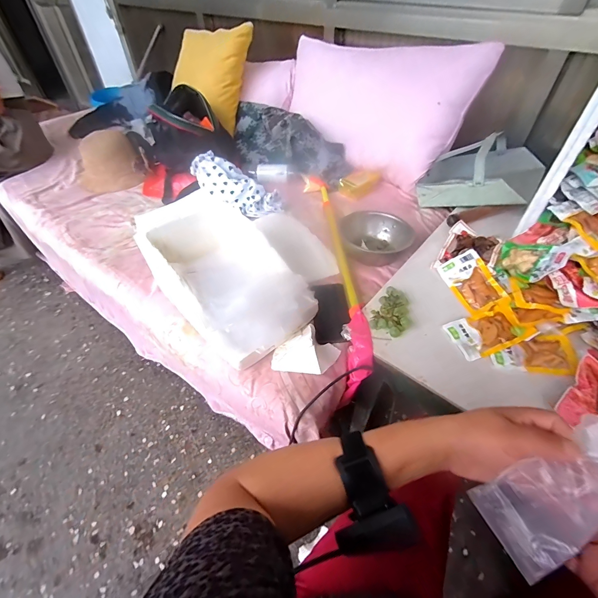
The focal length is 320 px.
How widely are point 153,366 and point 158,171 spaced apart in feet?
2.297

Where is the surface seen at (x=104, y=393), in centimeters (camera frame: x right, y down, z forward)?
(-62.7, 30.4, 102.1)

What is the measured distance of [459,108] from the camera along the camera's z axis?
2.937 feet

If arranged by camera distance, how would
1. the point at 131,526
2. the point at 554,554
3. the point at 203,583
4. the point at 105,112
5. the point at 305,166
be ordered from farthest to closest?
the point at 105,112, the point at 305,166, the point at 131,526, the point at 554,554, the point at 203,583

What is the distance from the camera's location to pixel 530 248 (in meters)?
0.629

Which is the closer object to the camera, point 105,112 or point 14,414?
point 14,414

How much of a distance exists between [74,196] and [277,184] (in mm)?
695

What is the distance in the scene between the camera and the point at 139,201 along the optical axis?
1036 mm

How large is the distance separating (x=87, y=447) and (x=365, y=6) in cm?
160.5

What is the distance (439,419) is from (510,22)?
1.119m

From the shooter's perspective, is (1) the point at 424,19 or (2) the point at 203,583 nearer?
(2) the point at 203,583

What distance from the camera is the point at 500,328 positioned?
0.577m

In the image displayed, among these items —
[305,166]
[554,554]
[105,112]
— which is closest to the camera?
[554,554]

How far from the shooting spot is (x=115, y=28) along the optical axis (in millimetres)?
1751

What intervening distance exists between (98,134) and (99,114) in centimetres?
61.4

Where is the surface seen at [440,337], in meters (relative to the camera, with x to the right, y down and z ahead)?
(0.262, 0.070, 0.585)

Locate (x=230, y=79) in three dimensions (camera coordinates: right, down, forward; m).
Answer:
(-0.233, -0.745, 1.075)

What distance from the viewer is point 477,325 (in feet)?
1.954

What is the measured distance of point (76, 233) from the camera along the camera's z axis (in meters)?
0.935

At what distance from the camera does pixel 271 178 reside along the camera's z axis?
1.073m

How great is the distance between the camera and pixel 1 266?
1395 mm

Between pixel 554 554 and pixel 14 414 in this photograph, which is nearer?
pixel 554 554

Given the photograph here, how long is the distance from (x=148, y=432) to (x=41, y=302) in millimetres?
798
